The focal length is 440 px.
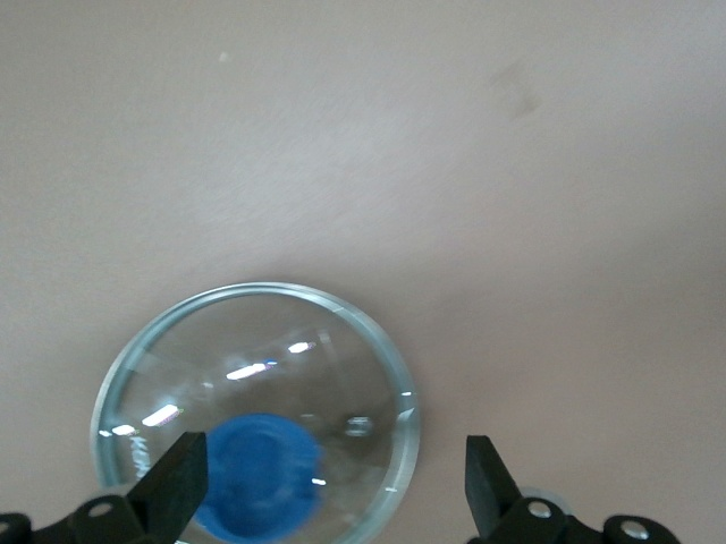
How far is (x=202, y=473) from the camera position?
145 millimetres

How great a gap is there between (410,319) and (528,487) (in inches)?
4.92

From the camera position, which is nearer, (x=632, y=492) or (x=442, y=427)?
(x=442, y=427)

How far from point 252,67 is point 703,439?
359mm

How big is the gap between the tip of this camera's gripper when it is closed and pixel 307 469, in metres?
0.054

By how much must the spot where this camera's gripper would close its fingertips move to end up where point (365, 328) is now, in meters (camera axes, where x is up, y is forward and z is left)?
(0.034, 0.079, -0.010)

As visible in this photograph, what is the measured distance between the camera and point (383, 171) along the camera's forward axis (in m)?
0.241

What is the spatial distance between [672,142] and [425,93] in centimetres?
15.7

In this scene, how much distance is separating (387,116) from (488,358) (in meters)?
0.150

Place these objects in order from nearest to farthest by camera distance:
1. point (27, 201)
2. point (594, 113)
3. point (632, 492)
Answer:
point (27, 201) < point (594, 113) < point (632, 492)

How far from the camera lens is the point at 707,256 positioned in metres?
0.276

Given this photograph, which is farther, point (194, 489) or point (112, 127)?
point (112, 127)

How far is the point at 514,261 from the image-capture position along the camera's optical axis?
0.842ft

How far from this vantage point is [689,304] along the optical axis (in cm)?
27.7

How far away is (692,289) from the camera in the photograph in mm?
277

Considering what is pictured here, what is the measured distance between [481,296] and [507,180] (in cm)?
6.8

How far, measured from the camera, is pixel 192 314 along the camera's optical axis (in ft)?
0.758

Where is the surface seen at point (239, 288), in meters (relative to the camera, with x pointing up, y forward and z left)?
(-0.006, 0.233, 0.067)

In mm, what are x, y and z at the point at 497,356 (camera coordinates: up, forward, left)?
(-47, 260, -77)

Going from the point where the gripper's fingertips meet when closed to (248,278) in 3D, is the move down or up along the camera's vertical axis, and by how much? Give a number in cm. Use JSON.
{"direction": "up", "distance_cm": 6.2}

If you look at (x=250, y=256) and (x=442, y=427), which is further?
(x=442, y=427)

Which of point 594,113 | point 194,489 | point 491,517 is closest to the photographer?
point 491,517

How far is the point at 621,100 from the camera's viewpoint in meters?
0.259

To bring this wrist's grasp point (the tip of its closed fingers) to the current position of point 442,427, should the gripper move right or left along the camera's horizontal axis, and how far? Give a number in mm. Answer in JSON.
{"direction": "right", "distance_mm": 55}

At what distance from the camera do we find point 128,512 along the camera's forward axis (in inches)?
4.04

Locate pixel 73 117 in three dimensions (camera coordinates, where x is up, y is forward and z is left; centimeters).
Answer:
(7.9, 21.6, 14.5)

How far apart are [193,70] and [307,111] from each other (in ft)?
0.199
